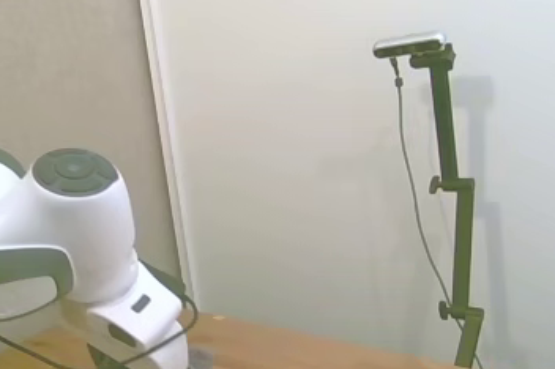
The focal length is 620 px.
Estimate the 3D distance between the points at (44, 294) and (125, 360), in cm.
17.2
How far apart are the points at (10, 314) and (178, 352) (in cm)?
17.7
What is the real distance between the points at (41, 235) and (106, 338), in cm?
18.9
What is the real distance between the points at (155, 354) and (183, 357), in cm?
4.5
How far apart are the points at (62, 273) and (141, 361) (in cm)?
16.7
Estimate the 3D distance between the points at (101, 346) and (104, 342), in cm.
1.2
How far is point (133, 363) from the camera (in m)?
0.654
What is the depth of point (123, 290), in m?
0.583
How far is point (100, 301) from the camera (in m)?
0.578
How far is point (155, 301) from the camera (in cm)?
60.3
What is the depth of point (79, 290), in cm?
56.5
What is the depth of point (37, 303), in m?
0.523
